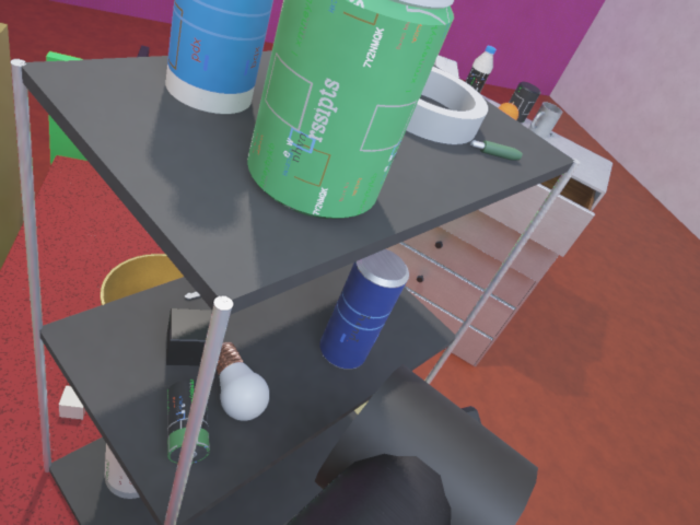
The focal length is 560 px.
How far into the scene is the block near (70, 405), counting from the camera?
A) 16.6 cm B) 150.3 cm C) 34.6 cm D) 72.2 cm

D

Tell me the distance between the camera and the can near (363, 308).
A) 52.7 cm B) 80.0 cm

A

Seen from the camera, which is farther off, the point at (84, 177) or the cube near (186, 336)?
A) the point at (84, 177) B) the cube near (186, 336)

A

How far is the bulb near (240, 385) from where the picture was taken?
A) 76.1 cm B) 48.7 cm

B

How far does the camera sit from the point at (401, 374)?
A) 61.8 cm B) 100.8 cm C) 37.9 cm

C

